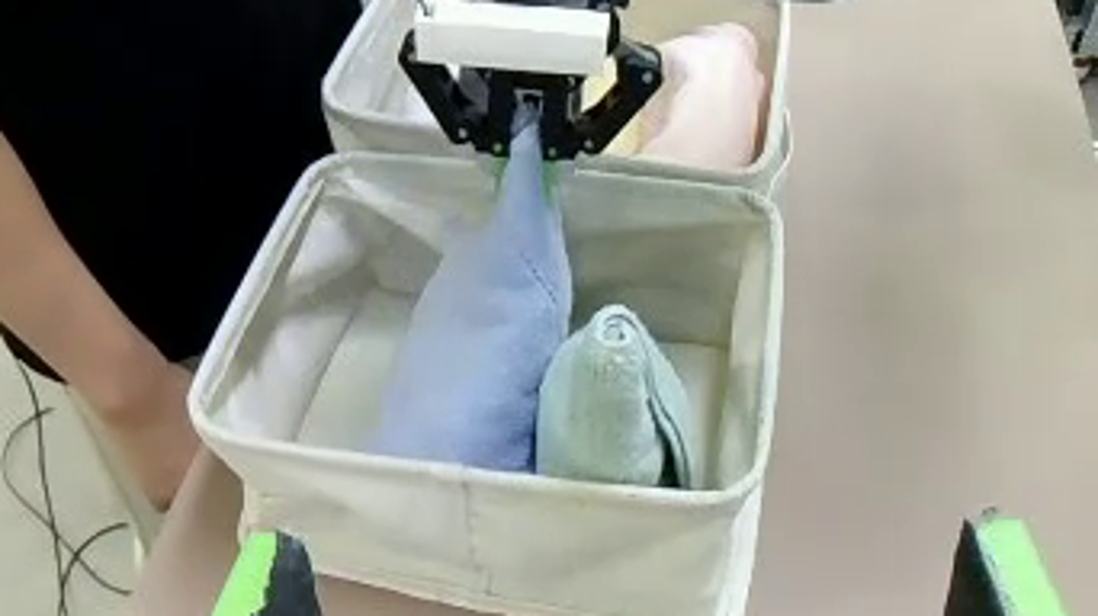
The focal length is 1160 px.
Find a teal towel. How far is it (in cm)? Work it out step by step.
Position in the image: (614, 402)
Endpoints: (616, 306), (616, 482)
Apparent size = 482 − 306 = 176 px
Actual size ≈ 8.3 cm
Distance from the camera = focal length × actual size / apparent size = 1160 × 8.3 / 176 = 54.7 cm
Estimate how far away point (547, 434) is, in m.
0.534
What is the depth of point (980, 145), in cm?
92.2
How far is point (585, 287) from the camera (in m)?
0.715
